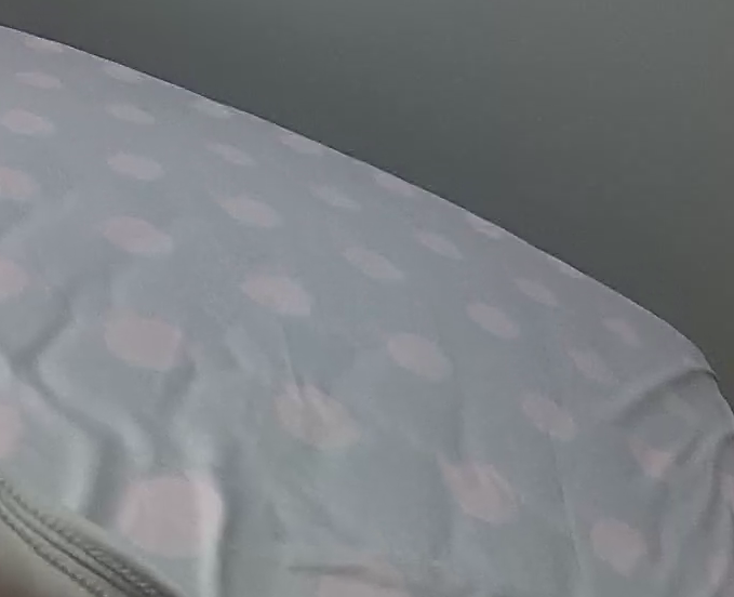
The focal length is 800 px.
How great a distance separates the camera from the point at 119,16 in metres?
1.75

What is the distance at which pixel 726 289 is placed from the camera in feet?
5.90

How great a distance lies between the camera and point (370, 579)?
50.7 cm

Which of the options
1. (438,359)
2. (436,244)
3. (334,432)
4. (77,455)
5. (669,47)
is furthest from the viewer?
(669,47)

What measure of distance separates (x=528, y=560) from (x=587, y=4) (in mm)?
1347

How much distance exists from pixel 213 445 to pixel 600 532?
0.35 m

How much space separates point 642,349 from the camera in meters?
1.07

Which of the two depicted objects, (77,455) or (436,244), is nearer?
(77,455)

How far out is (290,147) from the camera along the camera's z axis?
1.15 m

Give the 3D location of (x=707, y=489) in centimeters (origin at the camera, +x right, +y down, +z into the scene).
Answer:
(38.6, 19.2, 82.2)

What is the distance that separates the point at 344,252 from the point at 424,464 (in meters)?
0.34

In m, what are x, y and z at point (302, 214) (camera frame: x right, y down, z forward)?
(-0.076, -0.102, 0.965)

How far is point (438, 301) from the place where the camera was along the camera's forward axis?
911 millimetres

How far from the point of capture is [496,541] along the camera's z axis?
59.5 cm

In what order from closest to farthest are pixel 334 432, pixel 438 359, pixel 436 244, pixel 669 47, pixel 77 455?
pixel 77 455 < pixel 334 432 < pixel 438 359 < pixel 436 244 < pixel 669 47

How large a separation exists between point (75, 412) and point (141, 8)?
4.781 ft

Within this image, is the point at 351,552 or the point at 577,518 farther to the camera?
the point at 577,518

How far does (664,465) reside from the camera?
0.82m

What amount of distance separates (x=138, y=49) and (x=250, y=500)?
1.51 meters

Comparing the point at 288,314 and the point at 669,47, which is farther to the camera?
the point at 669,47

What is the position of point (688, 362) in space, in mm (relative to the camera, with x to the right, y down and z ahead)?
(469, 73, 1102)

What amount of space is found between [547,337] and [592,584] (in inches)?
15.65

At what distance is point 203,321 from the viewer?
689mm
